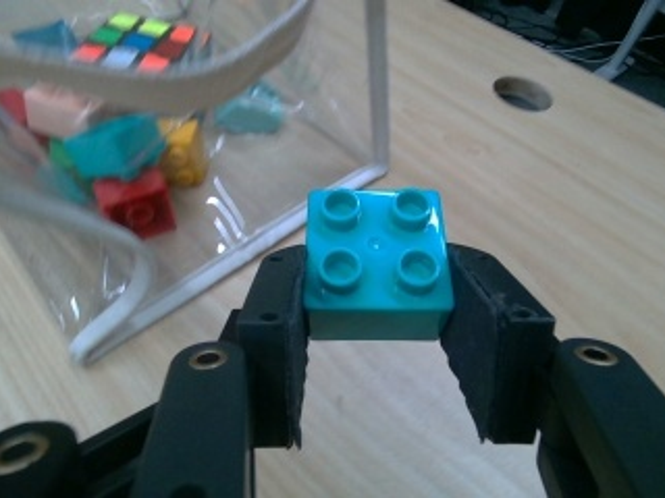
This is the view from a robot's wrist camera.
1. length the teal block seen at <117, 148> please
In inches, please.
Roughly 1.6 inches
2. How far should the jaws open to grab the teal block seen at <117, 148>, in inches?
Roughly 1.1 inches
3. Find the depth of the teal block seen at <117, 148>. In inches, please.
Roughly 8.2 inches
